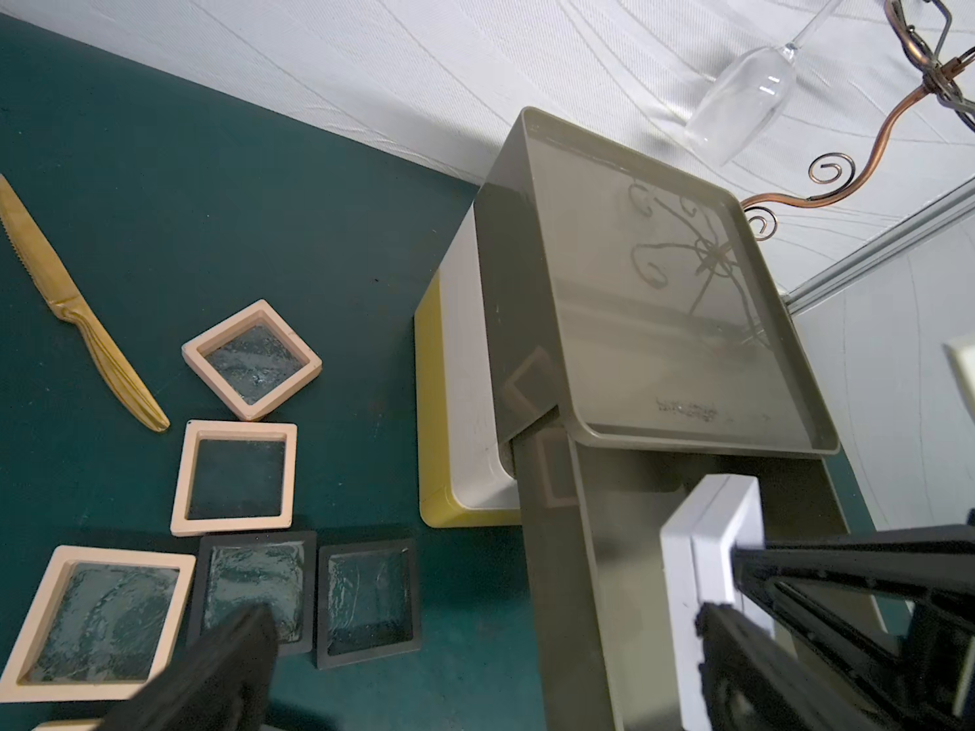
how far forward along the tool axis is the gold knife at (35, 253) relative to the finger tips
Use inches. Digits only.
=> 10.0
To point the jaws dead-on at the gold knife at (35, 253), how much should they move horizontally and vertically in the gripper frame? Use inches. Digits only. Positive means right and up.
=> -12.5, +1.0
